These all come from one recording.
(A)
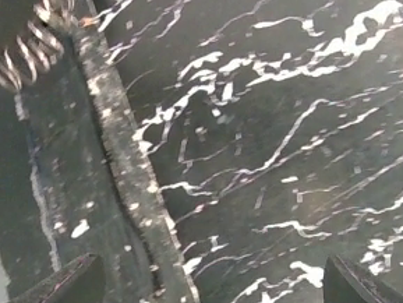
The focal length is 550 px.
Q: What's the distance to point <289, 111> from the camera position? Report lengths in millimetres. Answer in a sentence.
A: Point <289, 111> lies at roughly 364 mm from the camera.
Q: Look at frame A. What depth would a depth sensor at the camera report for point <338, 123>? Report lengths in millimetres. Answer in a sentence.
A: The depth of point <338, 123> is 344 mm.
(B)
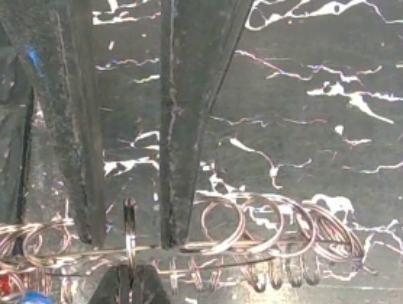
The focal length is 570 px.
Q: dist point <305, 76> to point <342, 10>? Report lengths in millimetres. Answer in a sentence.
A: A string stretched from point <305, 76> to point <342, 10> would measure 62 mm.
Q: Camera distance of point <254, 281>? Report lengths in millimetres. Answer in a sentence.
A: Point <254, 281> lies at roughly 389 mm from the camera.
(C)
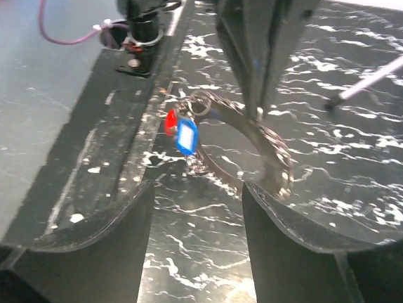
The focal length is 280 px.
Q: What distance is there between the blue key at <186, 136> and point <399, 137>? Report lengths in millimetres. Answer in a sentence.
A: From the blue key at <186, 136> to point <399, 137> it is 406 mm.
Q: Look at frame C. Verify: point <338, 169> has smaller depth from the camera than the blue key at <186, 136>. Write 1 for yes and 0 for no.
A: 0
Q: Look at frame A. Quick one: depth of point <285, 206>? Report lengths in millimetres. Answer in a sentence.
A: The depth of point <285, 206> is 344 mm.
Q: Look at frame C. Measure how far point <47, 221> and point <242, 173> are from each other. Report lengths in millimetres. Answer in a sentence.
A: As the crow flies, point <47, 221> to point <242, 173> is 290 mm.
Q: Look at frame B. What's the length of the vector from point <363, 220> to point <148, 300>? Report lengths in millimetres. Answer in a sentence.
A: The distance of point <363, 220> from point <148, 300> is about 321 mm.
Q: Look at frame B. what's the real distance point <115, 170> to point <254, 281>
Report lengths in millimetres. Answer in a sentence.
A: From point <115, 170> to point <254, 281> it is 126 mm.
